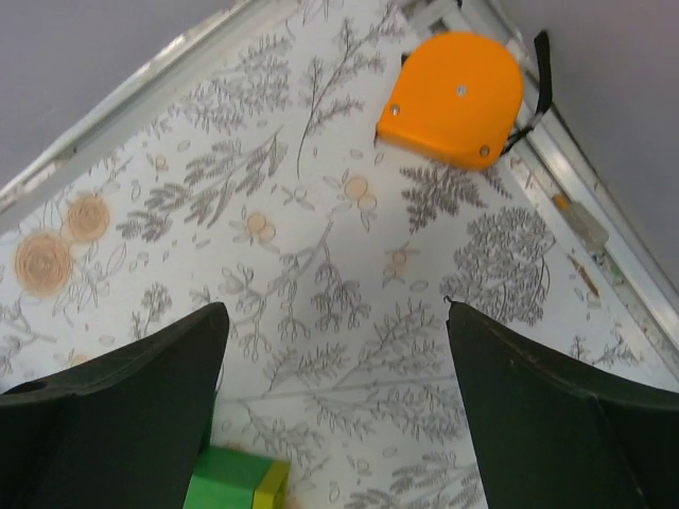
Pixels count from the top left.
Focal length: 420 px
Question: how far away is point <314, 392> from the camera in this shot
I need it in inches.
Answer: 8.9 in.

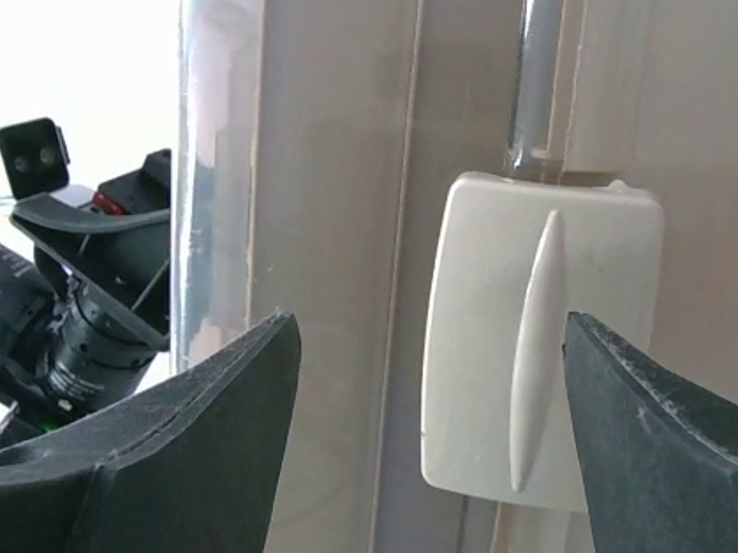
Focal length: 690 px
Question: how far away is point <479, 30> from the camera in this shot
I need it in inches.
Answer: 7.4 in.

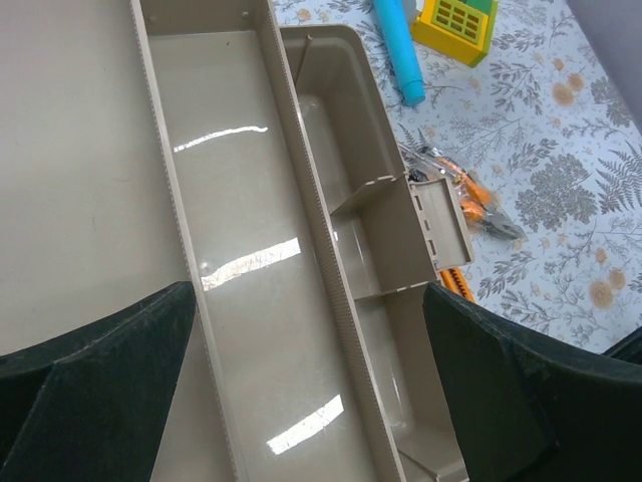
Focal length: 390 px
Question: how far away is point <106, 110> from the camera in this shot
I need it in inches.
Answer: 7.7 in.

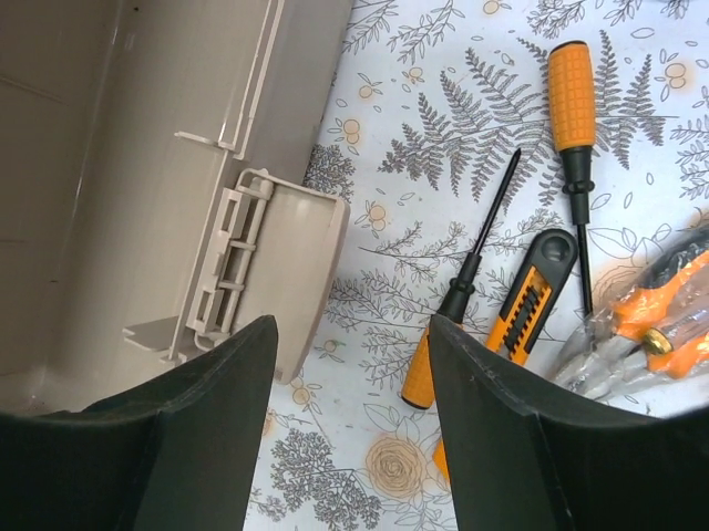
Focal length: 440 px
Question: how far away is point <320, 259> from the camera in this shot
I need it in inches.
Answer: 7.1 in.

